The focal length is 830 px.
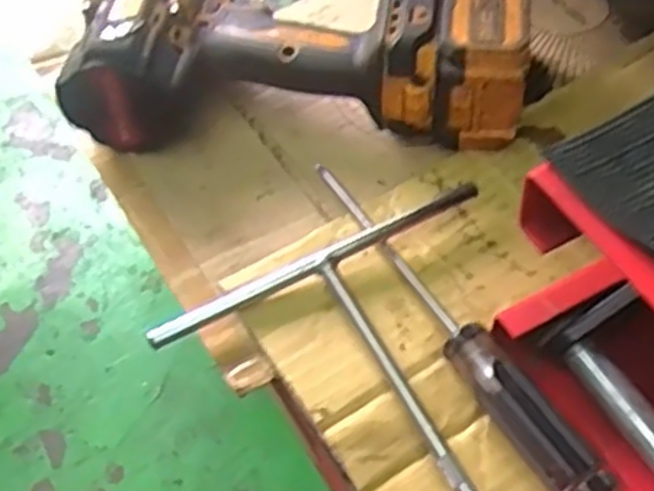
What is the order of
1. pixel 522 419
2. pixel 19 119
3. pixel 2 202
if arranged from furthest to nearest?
pixel 19 119
pixel 2 202
pixel 522 419

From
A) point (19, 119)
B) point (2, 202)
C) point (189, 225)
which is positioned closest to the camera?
point (189, 225)

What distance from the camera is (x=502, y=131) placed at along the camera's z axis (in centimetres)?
48.9

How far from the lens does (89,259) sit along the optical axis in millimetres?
1382

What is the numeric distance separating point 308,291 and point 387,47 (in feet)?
0.472

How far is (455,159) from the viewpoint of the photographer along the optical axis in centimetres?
50.3

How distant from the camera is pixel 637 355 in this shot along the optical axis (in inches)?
15.98

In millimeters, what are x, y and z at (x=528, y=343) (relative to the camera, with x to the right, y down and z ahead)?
(99, 48, 413)

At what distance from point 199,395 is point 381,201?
0.795 meters

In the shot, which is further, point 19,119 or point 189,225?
point 19,119

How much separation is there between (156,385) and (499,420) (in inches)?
34.65

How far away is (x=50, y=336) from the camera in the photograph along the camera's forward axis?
132.1cm

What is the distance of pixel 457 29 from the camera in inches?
18.13

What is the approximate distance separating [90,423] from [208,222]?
2.789 feet

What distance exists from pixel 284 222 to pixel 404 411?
13.9 cm

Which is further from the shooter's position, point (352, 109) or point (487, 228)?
point (352, 109)

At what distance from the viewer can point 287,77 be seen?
1.655ft

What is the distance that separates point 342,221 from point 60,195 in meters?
1.184

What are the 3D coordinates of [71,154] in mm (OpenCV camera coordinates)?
(-474, -169, 1530)

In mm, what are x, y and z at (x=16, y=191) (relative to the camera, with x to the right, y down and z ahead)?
(-576, -101, 1526)

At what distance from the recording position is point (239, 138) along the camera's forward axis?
524 millimetres

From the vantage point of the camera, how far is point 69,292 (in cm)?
136.0

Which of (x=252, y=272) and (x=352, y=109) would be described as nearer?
(x=252, y=272)
